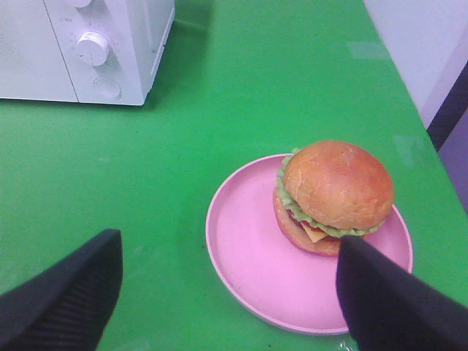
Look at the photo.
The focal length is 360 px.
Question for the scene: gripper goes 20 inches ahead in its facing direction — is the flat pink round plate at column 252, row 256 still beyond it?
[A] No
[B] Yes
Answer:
A
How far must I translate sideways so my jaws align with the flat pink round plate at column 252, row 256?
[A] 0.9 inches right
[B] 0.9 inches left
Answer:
A
